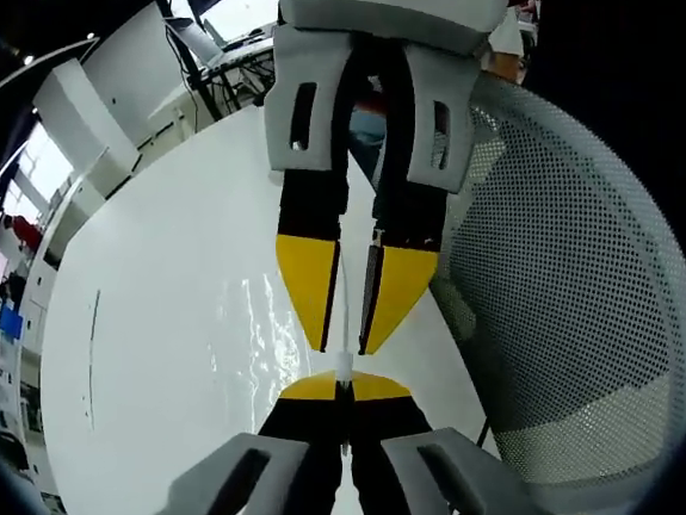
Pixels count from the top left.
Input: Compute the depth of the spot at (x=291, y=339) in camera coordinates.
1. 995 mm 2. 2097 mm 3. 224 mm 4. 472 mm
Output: 3
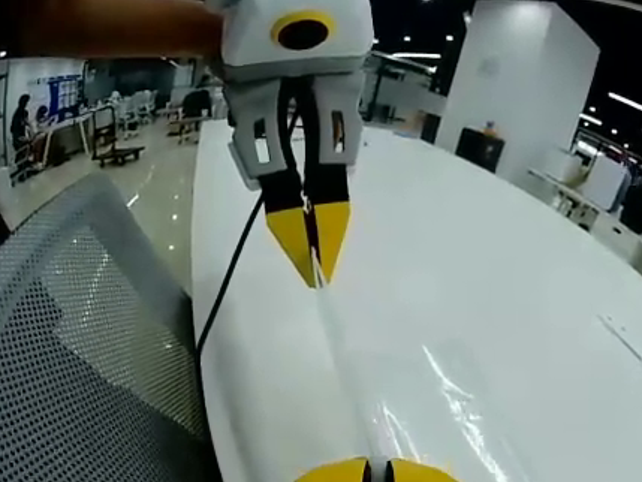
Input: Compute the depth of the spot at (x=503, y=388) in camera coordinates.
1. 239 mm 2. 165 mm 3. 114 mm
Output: 1
